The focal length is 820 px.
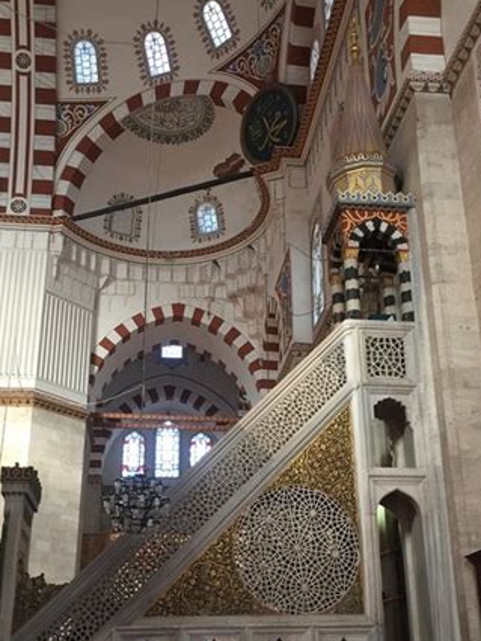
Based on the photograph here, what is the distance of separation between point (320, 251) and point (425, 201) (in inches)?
140

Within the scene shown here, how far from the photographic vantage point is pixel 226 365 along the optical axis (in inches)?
553

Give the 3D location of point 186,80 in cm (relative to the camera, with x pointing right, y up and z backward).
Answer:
(-84, 369, -1290)

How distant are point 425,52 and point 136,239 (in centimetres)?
779

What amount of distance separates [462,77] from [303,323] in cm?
420

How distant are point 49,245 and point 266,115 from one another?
3.66 meters

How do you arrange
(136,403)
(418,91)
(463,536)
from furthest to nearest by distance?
(136,403) → (418,91) → (463,536)

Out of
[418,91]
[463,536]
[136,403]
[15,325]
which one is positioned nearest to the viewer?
[463,536]

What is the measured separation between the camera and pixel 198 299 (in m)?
13.7

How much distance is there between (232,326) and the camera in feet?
44.2

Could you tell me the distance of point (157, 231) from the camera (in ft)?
45.8

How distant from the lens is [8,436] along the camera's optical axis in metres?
10.9

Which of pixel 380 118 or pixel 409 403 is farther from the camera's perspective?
pixel 380 118

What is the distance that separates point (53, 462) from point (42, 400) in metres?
0.86

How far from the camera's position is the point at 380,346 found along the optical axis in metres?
6.14

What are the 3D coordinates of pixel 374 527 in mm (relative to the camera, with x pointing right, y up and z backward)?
(925, -1424, -5575)

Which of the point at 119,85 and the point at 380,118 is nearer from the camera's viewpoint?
the point at 380,118

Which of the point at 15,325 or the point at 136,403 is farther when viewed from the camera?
the point at 136,403

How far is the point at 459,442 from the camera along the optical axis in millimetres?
5446

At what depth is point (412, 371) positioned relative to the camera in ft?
19.9

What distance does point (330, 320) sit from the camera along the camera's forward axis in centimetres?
822

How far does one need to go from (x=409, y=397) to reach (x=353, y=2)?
4.94m

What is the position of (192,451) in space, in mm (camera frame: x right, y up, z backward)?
(-1005, -2733, -16999)
